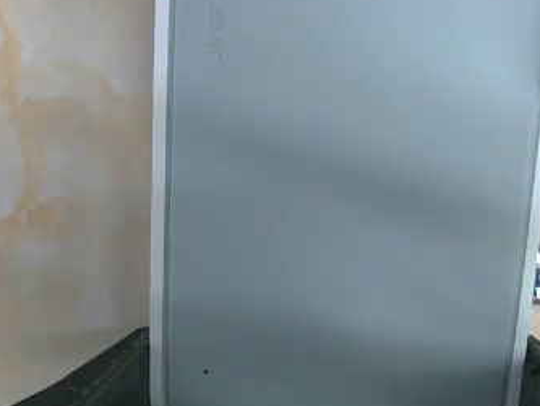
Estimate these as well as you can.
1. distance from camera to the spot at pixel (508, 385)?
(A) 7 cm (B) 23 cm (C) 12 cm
C
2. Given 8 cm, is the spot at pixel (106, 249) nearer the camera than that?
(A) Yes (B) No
B
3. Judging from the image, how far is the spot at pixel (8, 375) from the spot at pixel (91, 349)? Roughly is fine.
2 cm
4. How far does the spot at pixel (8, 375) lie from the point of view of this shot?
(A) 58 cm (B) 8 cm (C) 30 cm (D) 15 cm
D
